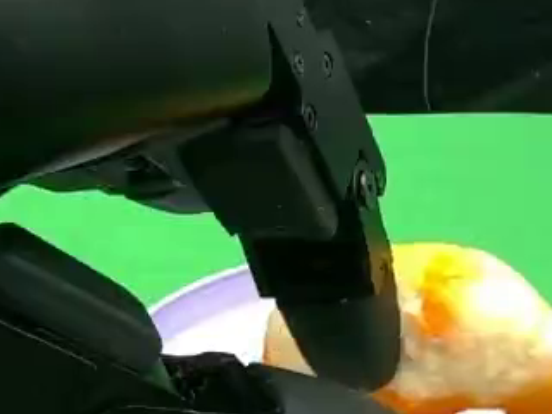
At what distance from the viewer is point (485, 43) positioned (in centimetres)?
90.2

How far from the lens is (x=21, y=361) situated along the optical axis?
87mm

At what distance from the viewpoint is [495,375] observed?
5.89 inches

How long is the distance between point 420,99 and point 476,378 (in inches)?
31.94

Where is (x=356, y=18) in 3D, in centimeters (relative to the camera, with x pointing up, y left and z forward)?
(23.4, -10.0, 87.9)

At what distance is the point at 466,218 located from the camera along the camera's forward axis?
14.90 inches

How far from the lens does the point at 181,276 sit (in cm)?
32.9

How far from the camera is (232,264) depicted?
1.109 feet

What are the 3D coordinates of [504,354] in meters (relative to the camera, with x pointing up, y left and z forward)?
(-0.033, -0.051, 0.148)

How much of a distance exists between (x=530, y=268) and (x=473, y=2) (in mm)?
629

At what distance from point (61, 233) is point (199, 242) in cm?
7.4

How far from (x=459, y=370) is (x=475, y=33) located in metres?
0.818

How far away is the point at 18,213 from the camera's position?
0.382 metres

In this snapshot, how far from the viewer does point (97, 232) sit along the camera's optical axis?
0.364 meters

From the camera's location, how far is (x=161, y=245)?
1.156ft

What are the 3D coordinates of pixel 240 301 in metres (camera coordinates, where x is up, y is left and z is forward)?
(-0.042, 0.015, 0.298)
